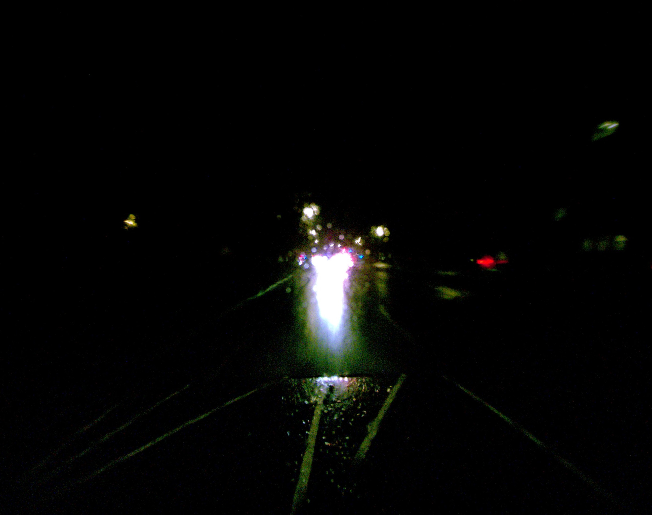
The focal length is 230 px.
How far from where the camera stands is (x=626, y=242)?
2143 centimetres

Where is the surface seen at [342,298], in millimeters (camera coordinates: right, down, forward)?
(639, 1563, 9428)

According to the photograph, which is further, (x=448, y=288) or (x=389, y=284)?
(x=389, y=284)

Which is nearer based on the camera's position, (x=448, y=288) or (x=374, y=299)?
(x=374, y=299)

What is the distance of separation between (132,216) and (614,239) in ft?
140

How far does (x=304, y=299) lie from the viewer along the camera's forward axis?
9.50 m

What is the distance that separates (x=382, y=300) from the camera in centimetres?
870

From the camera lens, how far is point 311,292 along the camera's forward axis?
11460mm

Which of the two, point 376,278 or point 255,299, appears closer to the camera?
point 255,299

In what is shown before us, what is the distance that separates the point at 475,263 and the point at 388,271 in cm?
681

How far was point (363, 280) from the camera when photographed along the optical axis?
15.8 m

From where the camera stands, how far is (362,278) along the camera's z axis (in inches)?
705

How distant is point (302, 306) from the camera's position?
26.5 ft

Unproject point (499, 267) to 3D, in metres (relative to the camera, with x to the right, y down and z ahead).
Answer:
(12.05, 0.50, 16.04)

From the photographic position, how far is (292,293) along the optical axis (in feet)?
36.7

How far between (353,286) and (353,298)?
3747 mm

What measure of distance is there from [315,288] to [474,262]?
1364cm

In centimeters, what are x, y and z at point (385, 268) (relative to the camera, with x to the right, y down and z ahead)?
(639, 92, 2516)

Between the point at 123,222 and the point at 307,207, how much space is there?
13299mm

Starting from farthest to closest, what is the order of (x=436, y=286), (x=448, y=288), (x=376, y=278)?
(x=376, y=278) → (x=436, y=286) → (x=448, y=288)

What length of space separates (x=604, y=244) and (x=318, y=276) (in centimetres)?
2917

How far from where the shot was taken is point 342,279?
17060mm

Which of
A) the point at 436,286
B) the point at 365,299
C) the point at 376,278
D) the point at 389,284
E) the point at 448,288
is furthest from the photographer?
the point at 376,278
